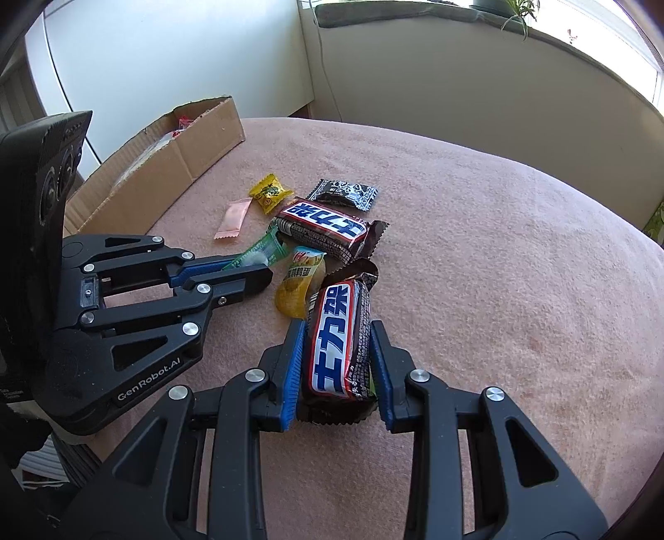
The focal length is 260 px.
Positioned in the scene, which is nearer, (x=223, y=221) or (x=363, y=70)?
(x=223, y=221)

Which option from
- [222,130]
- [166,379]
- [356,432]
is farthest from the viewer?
[222,130]

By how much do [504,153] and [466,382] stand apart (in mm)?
644

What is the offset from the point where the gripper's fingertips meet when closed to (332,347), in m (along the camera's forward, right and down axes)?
(-0.033, -0.001, -0.003)

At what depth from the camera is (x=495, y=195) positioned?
0.596 feet

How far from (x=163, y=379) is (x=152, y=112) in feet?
1.51

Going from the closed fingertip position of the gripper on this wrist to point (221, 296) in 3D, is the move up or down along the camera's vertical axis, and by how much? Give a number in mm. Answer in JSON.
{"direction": "up", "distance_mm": 19}

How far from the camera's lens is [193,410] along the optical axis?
0.202 ft

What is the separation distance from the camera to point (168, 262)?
0.12m

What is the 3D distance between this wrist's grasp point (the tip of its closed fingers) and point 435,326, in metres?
0.06

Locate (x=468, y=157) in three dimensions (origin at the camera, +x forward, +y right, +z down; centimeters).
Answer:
(21.6, 13.7, -10.5)

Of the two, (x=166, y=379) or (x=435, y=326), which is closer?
(x=166, y=379)

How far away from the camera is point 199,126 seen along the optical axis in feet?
0.71

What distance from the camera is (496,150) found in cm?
51.5

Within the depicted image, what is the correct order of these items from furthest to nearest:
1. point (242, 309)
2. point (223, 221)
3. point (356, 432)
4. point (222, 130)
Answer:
point (222, 130), point (223, 221), point (242, 309), point (356, 432)

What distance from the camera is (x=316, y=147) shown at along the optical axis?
247 millimetres

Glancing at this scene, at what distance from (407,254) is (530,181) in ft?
0.54

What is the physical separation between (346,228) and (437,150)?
152 mm

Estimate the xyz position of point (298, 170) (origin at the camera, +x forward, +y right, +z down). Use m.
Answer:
(0.227, -0.032, -0.085)

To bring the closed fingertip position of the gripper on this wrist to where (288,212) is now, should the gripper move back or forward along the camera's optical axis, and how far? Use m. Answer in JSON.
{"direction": "forward", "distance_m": 0.038}

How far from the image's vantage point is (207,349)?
5.27 inches

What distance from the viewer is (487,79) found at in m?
0.39

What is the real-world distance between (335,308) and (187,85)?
0.51 metres

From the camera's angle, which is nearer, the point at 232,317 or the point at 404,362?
the point at 404,362

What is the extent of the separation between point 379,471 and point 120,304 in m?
0.22

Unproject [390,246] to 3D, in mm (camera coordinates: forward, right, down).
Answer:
(165, 37, -10)

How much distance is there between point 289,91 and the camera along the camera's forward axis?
0.59 m
